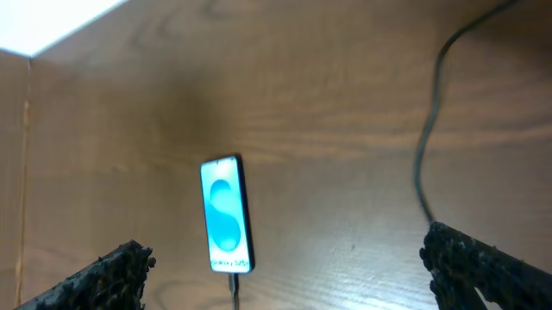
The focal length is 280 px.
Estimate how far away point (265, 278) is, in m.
0.365
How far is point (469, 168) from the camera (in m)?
0.257
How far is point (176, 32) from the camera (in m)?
0.480
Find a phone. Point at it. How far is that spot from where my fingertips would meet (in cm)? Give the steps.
Where the fingertips would meet: at (272, 256), depth ≈ 9.5 cm
Phone: at (222, 183), depth ≈ 39.9 cm
Ahead = object depth − fingertip depth = 39.9 − 9.5 = 30.4 cm
Right of the fingertips ≈ -7.1 cm
Down from the fingertips ≈ 0.8 cm
Distance = √(ahead² + right² + down²) = √(30.4² + (-7.1)² + 0.8²) = 31.2 cm
